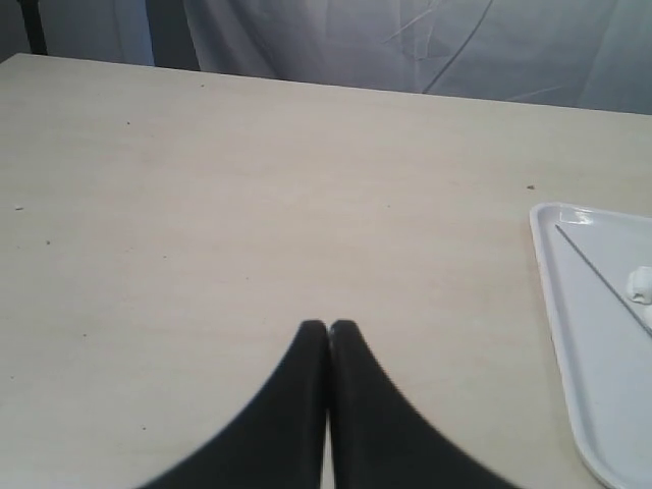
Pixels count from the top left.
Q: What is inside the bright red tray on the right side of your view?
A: The tray is whitish-grey, not red; it holds a thin grey stick and something small and white.
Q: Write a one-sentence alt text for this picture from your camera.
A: A dark gripper reaches over a pale wooden table with a light tray at its right edge and a grey sheet behind it.
Q: What's the camera depth reading for the point at pixel (599, 275)?
A: Around 39.1 cm.
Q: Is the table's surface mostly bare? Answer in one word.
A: Yes
Q: Please tell me the depth of the tray at pixel (554, 306) as seen from the camera.
A: 34.9 cm from the camera.
